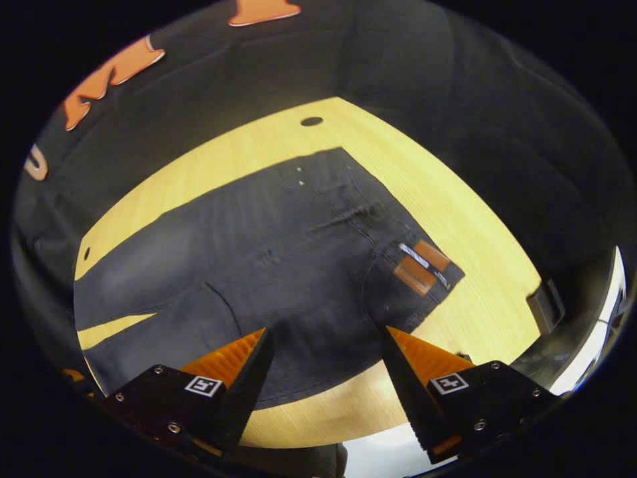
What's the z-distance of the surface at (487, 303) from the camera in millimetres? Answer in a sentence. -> The surface at (487, 303) sits about 192 mm away.
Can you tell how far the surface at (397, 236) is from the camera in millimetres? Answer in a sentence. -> The depth is 250 mm.
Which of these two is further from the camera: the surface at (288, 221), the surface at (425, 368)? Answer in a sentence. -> The surface at (288, 221) is more distant.
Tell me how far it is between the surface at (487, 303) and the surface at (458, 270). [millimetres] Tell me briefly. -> Straight line: 69 mm.
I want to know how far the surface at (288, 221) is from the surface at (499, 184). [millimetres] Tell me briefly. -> roughly 826 mm
